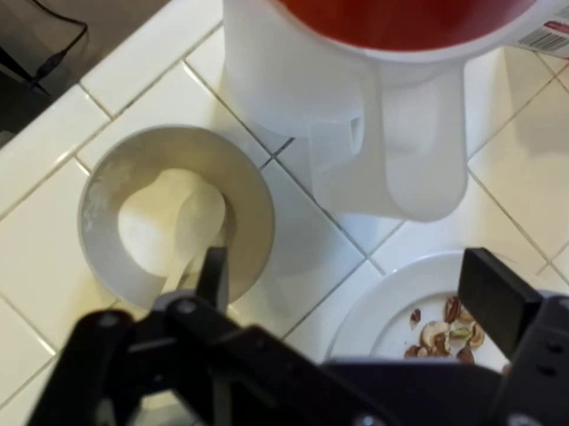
1. Camera-wise, pixel (440, 201) or the beige bowl at pixel (105, 242), which is closer?
pixel (440, 201)
2. Which is the closer of the two, pixel (123, 308) or pixel (114, 279)?
pixel (114, 279)
3. how far pixel (440, 201) from the beige bowl at pixel (105, 242)
0.221m
4. I'm trying to figure out if pixel (318, 397) or pixel (221, 80) is closer to the camera. Which?
pixel (318, 397)
5. Could you check which is nearer to the camera, pixel (248, 169) or pixel (345, 367)?
pixel (345, 367)
